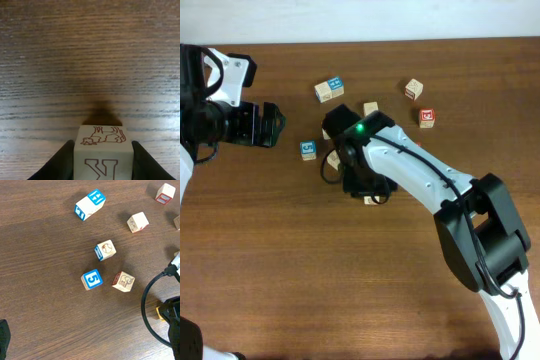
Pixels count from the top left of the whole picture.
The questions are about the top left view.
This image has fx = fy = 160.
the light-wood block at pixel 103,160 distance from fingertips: 1.7 centimeters.
